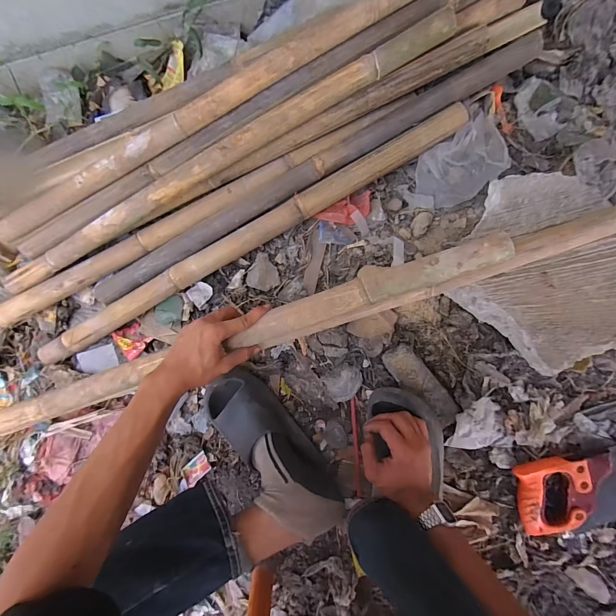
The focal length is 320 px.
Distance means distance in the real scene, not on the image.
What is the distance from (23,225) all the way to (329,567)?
2.781 feet

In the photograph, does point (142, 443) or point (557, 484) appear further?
point (557, 484)

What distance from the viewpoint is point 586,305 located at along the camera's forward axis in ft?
1.588

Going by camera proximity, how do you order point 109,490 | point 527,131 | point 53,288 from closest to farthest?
1. point 109,490
2. point 527,131
3. point 53,288

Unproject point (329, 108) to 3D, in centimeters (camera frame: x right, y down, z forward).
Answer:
(3.7, -34.0, 55.2)

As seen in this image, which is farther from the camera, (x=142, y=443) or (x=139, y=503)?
(x=139, y=503)

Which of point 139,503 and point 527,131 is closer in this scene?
point 527,131

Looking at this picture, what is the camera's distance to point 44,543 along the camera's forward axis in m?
0.298

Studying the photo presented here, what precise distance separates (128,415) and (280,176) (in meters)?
0.453

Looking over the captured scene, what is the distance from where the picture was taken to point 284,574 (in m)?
0.590

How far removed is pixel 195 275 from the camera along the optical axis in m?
0.628

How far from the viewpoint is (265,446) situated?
1.749ft

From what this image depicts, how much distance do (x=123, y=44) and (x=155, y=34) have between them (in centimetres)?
7.0

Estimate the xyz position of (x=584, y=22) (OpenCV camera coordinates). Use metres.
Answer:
(0.470, -0.485, 0.549)

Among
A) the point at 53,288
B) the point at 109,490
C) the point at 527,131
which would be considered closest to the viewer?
the point at 109,490

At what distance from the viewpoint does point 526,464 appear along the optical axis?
1.774ft

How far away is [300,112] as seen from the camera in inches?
21.17

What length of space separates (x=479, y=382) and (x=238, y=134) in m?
0.583

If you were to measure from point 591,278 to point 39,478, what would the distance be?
3.529ft

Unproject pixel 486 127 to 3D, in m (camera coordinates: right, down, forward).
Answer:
(0.319, -0.322, 0.577)

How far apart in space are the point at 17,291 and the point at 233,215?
44.0 cm

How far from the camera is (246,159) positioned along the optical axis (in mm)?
577

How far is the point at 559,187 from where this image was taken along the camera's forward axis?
491 millimetres
